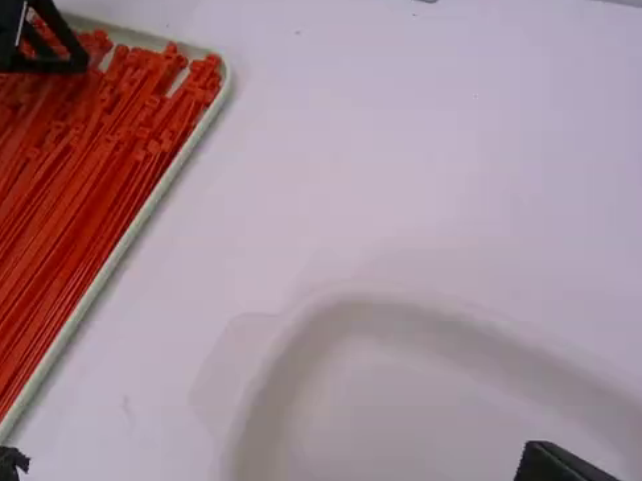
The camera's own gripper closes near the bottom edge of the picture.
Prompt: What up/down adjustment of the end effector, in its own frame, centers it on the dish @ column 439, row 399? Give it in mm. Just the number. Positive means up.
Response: -94

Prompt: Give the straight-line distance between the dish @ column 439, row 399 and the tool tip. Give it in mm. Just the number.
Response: 189

